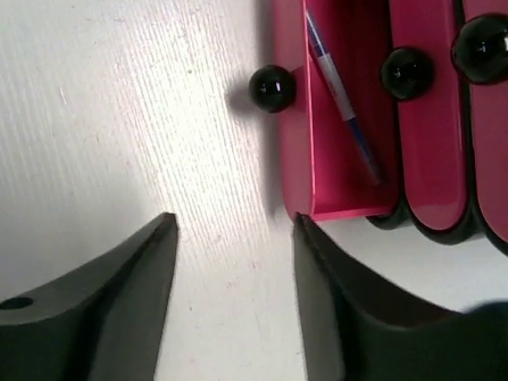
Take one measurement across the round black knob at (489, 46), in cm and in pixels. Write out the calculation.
Physical size ≈ 2.8 cm
Endpoints: (489, 15), (489, 83)
Size in the image = 83 − 15 = 68 px
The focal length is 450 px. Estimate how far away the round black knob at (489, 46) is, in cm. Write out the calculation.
Distance = focal length × physical size / size in the image = 450 × 2.8 / 68 = 18.5 cm
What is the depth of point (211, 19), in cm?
30.6
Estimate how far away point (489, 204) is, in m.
0.216
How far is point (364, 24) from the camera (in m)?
0.317
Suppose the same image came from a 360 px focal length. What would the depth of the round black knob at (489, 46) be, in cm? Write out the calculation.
Distance = focal length × physical size / size in the image = 360 × 2.8 / 68 = 14.8 cm
